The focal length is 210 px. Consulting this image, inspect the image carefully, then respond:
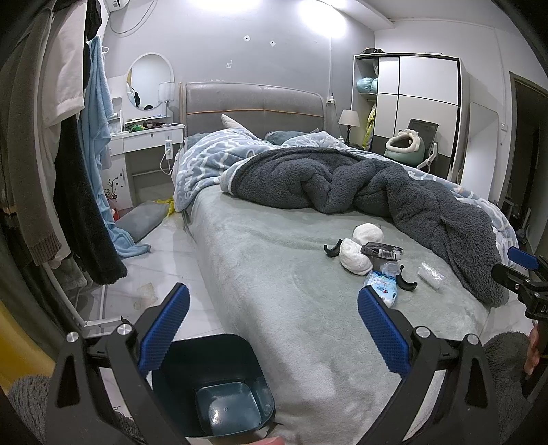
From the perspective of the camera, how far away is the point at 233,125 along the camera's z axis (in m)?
1.395

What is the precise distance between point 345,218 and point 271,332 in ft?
1.301

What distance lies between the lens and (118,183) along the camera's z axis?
128.2 centimetres

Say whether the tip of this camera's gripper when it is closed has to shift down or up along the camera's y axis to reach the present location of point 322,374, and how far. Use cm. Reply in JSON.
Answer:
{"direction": "down", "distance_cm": 14.8}

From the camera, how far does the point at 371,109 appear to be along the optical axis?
244.1 cm

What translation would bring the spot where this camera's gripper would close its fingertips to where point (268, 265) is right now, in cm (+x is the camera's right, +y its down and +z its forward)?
(-0.7, 3.9, 26.0)

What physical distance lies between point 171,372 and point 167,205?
136.5cm

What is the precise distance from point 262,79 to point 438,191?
1.969 m

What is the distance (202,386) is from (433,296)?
2.102 feet

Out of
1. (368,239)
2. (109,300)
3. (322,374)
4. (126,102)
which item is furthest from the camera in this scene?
(126,102)

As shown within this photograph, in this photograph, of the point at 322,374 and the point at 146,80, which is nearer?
the point at 322,374

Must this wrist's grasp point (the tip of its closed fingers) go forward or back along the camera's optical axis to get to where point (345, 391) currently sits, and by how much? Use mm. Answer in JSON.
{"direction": "forward", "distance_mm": 48}

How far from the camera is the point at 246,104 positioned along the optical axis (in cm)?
165.8

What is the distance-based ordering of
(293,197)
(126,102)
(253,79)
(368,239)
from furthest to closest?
(253,79)
(126,102)
(293,197)
(368,239)

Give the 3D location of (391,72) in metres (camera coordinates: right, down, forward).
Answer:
(1.442, -1.857, 1.712)

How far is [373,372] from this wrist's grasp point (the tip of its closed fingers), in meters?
0.198

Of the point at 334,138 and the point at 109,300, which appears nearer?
the point at 109,300

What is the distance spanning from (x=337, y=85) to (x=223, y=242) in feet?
8.642

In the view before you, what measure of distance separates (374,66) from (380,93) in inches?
17.91

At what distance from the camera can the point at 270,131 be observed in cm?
185.5

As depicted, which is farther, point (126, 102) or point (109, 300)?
point (126, 102)

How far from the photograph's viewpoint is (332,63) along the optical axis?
1965 millimetres

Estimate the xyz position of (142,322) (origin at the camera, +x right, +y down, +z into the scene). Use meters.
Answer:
(-0.054, 0.040, 0.069)

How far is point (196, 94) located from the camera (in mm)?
1441

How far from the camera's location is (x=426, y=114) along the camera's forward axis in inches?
60.40

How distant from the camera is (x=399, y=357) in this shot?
0.059 m

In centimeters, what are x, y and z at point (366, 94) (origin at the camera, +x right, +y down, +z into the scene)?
(127.8, -179.5, 222.9)
